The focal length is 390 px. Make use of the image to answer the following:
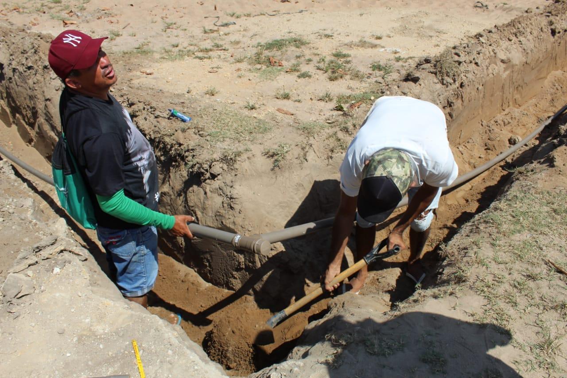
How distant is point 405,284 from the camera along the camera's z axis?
3.67 meters

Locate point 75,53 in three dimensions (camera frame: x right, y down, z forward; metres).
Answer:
(-1.07, -0.70, 2.01)

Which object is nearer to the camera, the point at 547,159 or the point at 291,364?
the point at 291,364

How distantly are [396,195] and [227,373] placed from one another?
224 centimetres

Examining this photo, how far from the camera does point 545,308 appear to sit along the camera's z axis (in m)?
2.46

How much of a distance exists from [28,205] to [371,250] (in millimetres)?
2929

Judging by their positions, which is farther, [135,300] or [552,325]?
[135,300]

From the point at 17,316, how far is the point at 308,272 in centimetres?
224

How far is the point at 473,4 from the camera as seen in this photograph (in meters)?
10.1

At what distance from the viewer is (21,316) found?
2393 millimetres

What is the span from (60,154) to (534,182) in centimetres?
392

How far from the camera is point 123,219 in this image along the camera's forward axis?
7.49ft

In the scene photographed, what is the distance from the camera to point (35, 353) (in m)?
2.23

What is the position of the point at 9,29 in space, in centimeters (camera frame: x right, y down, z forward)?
(-400, -232, 568)

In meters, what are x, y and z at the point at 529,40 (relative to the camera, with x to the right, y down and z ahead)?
(3.50, -2.12, 5.55)

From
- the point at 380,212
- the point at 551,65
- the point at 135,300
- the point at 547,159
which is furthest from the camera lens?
the point at 551,65

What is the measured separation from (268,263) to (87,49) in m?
2.29

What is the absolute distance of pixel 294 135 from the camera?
4.17 meters

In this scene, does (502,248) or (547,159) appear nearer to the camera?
(502,248)

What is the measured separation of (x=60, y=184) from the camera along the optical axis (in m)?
2.35

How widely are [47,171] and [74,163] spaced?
12.9 ft

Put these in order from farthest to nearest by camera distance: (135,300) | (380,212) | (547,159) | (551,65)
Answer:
(551,65) → (547,159) → (135,300) → (380,212)

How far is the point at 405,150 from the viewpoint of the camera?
2303 millimetres
